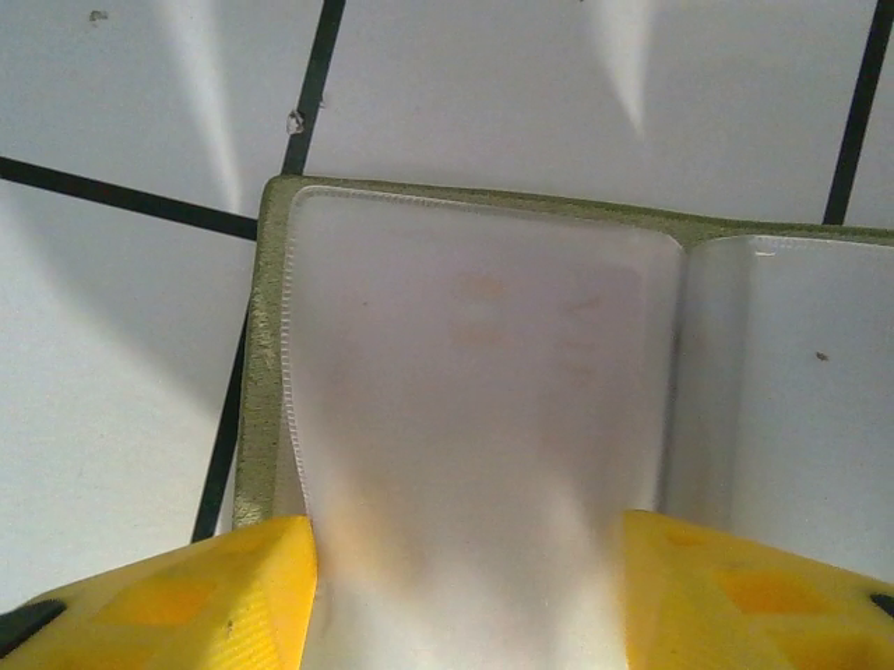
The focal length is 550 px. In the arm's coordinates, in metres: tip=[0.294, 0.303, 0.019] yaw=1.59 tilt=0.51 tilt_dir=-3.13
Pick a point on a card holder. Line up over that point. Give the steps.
Card holder: pixel (475, 349)
Spot straight below the gripper: (458, 533)
Offset right in the image ≈ 0.004 m
Offset up in the image ≈ 0.034 m
Image right, in the arm's axes = (cos(yaw), sin(yaw)) = (cos(1.59), sin(1.59)) = (-0.019, 1.000)
Image up, in the arm's axes = (-sin(yaw), cos(yaw)) = (-1.000, -0.019)
Move = offset right · image right + offset up · image up = 0.004 · (-0.019, 1.000) + 0.034 · (-1.000, -0.019) = (-0.034, 0.003) m
New position = tip + move = (0.294, 0.303) + (-0.034, 0.003) = (0.260, 0.306) m
Length of the move = √((-0.034)² + 0.003²) = 0.034 m
Lined up before the move (within 0.02 m)? 0.034 ≥ 0.02, so no
